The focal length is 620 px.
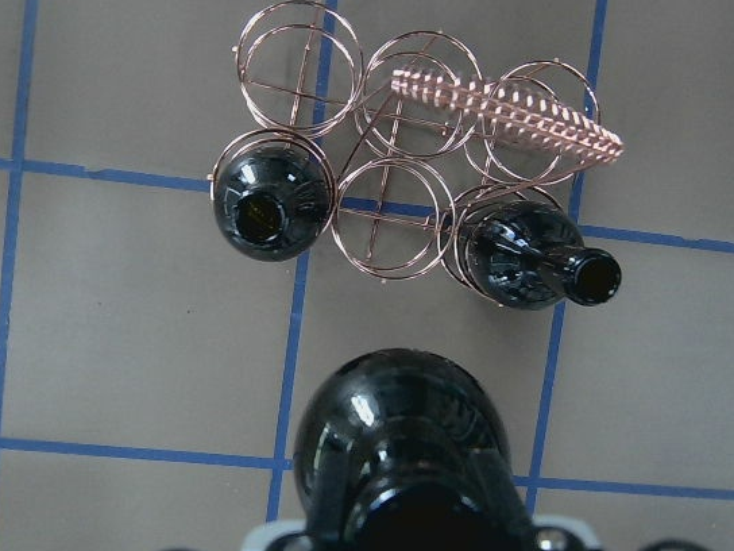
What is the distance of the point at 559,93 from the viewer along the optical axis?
0.553 metres

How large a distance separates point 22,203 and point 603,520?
1.974 ft

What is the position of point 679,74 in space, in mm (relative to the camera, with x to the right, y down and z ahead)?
(284, -183, 561)

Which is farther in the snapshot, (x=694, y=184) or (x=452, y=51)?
(x=694, y=184)

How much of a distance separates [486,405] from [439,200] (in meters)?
0.362

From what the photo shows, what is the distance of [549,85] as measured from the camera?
55.2cm

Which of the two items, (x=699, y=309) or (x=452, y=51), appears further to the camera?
(x=699, y=309)

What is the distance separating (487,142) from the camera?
1.784ft

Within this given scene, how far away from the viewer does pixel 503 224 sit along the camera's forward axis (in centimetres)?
40.3

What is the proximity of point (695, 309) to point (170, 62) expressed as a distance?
0.525 metres

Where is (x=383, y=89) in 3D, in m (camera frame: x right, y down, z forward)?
(0.015, -0.162, 0.539)

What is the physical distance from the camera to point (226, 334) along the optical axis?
0.551 metres

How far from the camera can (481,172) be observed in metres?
0.550

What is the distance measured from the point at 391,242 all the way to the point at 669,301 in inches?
10.61

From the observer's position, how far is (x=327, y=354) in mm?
561

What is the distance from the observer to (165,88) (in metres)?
0.522

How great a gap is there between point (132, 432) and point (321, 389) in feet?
1.314

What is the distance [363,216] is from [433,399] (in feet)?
1.209

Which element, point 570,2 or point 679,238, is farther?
point 679,238

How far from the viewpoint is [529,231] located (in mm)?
389

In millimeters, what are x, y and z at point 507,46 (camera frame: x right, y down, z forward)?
(124, -202, 544)
